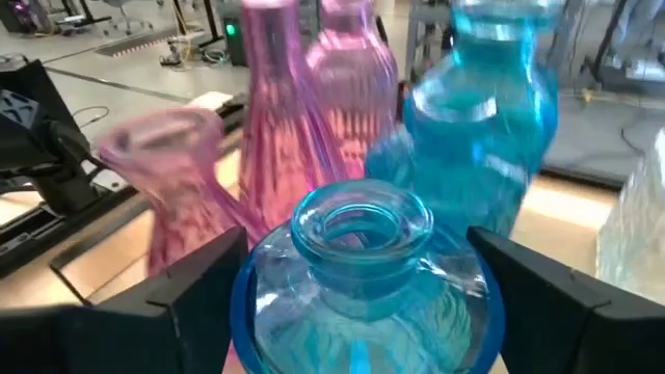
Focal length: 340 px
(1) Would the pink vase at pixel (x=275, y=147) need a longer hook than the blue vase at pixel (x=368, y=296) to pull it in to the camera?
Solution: Yes.
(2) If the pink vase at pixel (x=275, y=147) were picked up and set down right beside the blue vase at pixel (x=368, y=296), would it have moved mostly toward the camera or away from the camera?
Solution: Toward the camera.
